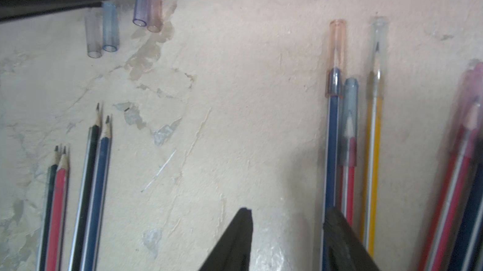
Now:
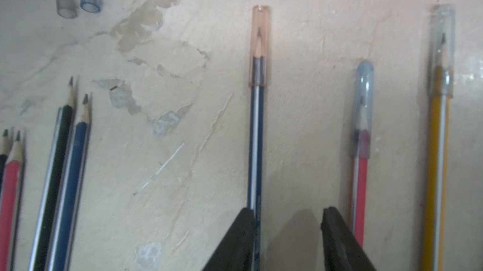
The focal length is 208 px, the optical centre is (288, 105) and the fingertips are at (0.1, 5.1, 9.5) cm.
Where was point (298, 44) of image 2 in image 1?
[260, 62]
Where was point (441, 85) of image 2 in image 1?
[373, 89]
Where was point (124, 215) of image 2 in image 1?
[135, 207]
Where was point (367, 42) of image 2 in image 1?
[316, 56]
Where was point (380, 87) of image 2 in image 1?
[326, 93]
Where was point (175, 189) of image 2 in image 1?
[170, 186]
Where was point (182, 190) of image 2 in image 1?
[175, 187]
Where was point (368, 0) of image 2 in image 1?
[317, 19]
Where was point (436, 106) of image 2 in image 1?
[370, 107]
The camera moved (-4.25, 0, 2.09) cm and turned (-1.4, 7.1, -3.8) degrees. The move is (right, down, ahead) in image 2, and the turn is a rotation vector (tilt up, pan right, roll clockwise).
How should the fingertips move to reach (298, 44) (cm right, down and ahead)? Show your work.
Match in image 1: (260, 62)
Lens distortion: small
Corrected for the turn = (260, 62) rotated by (1.4, -7.1, 3.8) degrees = (236, 53)
Shift in x = 236 - 298 = -62 px
Pixels from centre = 236 - 288 = -52 px
Depth = (focal length · move right - pixels from centre · move ahead) / shift = (208 · (-4.25) - (-52) · 2.09) / (-62) = (-884 - (-108.68)) / (-62) = -775.32 / (-62) = 12.5 cm
Right of the camera ≈ 0.6 cm
Down from the camera ≈ -3.4 cm
From the fingertips = (right, down, depth) - fingertips = (0.6, -3.4, 12.5) - (0.1, 5.1, 9.5) = (0.5, -8.5, 3.0) cm
Is that point where the fingertips would close? no
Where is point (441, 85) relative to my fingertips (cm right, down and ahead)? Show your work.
Match in image 1: (373, 89)
Lens distortion: small
Corrected for the turn = (373, 89) rotated by (1.4, -7.1, 3.8) degrees = (345, 89)
Shift in x = 345 - 441 = -96 px
Pixels from centre = 345 - 288 = 57 px
Depth = (focal length · move right - pixels from centre · move ahead) / shift = (208 · (-4.25) - 57 · 2.09) / (-96) = (-884 - 119.13) / (-96) = -1003.13 / (-96) = 10.4 cm
Right of the camera = (x - centre x) · depth / focal length = (441 - 288) · 10.4 / 208 = 7.7 cm
Down from the camera = (y - centre y) · depth / focal length = (85 - 105) · 10.4 / 208 = -1.0 cm
From the fingertips = (right, down, depth) - fingertips = (7.7, -1.0, 10.4) - (0.1, 5.1, 9.5) = (7.6, -6.1, 0.9) cm
Is that point where the fingertips would close? no
